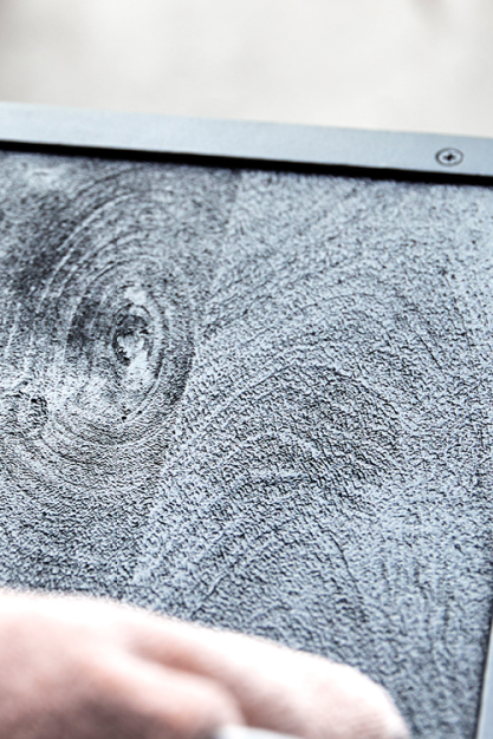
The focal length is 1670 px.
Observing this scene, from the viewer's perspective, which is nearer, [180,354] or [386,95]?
[180,354]

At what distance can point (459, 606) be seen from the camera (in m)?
0.61

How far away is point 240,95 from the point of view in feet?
5.51

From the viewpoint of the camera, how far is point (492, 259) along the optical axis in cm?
77

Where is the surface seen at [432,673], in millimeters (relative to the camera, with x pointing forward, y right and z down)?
(589, 65, 107)

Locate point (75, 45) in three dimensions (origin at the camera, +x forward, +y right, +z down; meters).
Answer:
(1.71, -0.17, -0.33)

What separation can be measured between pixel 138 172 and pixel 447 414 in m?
0.22

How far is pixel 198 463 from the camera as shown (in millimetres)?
664

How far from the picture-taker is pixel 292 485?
2.15 feet

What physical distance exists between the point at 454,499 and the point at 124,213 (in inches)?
9.3

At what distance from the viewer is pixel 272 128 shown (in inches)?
33.4

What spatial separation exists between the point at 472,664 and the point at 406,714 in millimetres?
33

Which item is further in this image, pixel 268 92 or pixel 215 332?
pixel 268 92

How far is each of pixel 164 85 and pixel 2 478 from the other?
108cm

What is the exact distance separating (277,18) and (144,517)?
3.97ft

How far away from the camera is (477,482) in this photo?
0.66m

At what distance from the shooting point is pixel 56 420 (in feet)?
2.25

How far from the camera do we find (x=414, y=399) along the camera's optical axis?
0.70 meters

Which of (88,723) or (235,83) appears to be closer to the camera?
(88,723)

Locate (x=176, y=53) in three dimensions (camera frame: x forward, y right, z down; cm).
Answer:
(172, -7, -32)

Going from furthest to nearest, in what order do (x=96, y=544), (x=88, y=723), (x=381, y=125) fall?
(x=381, y=125), (x=96, y=544), (x=88, y=723)

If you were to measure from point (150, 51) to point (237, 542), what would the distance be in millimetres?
1161

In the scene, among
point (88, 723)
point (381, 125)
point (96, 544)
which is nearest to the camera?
point (88, 723)
